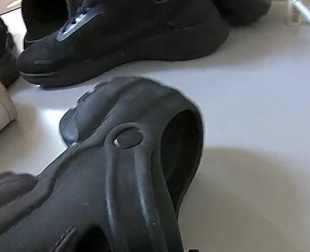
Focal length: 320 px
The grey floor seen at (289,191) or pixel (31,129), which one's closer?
grey floor seen at (289,191)

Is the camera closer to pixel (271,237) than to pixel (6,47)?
Yes.

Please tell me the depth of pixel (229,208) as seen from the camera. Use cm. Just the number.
24

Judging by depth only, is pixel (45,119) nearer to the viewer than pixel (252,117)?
No.

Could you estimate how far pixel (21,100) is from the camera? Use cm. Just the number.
43

